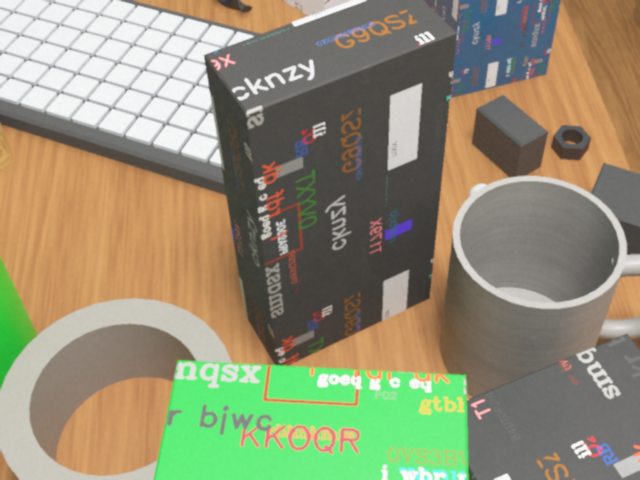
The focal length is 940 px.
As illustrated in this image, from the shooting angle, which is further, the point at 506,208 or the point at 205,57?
the point at 506,208

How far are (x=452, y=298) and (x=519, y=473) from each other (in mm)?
110

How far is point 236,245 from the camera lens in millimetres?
446

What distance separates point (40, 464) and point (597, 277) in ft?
0.87

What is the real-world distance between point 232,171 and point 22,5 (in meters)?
0.33

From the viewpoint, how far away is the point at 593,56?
2.02 meters

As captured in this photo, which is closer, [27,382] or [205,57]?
[205,57]

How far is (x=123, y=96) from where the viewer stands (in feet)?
1.92

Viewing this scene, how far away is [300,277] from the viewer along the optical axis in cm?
42.7

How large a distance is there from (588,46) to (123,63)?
1.63m

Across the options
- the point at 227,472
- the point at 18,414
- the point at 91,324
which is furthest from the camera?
the point at 91,324

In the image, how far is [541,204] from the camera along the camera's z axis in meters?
0.45

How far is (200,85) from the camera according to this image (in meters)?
0.59

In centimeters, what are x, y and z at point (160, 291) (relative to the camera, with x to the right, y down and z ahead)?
(-8.6, 2.8, 50.9)

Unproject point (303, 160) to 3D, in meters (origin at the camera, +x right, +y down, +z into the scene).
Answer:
(-0.007, -0.031, 0.372)

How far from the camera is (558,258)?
468 millimetres

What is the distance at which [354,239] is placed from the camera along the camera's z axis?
0.43 metres
